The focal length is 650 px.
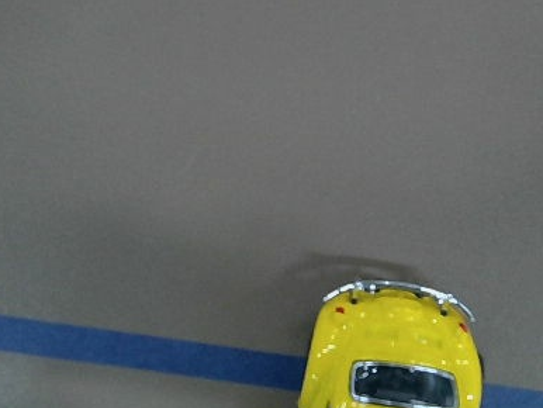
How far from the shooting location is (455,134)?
18.8 centimetres

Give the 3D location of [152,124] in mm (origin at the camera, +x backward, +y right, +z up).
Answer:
(-190, -34, 23)

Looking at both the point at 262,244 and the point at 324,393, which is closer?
the point at 324,393

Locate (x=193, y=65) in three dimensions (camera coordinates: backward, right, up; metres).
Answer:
(-0.190, -0.022, 0.040)

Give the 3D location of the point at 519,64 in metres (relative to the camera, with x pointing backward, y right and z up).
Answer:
(-0.188, 0.072, 0.041)

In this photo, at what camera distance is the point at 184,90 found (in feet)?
0.624

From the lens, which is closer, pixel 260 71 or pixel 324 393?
pixel 324 393

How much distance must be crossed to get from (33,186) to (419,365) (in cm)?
11.9

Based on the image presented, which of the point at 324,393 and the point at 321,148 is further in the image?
the point at 321,148

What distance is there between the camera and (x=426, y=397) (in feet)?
0.495

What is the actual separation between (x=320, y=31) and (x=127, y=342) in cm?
10.6

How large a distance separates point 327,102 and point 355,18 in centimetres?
2.5

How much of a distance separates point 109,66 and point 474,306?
12.6cm

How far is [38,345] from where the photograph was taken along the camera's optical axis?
18.8 centimetres

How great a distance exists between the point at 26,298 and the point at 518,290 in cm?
14.3

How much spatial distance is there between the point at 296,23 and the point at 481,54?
5.4 cm

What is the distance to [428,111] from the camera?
18.8cm

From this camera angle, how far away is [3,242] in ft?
0.623

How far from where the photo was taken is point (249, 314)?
0.615 feet

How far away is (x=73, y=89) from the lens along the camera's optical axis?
0.627ft

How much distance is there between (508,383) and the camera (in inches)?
7.27
